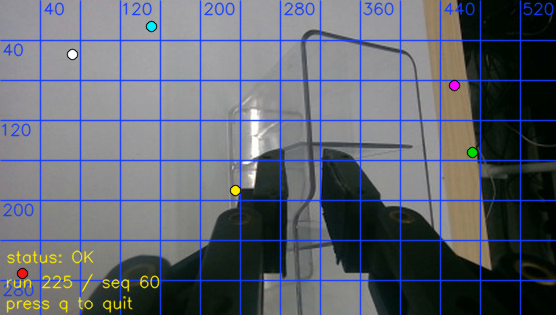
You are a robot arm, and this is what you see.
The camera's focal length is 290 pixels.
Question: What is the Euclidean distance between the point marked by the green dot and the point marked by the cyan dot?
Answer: 37.6 centimeters

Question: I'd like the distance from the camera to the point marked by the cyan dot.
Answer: 18.4 centimeters

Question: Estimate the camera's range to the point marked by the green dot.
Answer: 35.3 centimeters

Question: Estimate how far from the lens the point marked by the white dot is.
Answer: 16.3 centimeters

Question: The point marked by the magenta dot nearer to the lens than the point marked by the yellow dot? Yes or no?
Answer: No

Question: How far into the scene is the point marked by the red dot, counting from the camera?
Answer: 14.2 centimeters

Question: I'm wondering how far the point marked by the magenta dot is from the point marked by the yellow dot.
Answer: 31.2 centimeters

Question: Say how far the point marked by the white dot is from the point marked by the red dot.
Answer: 12.0 centimeters

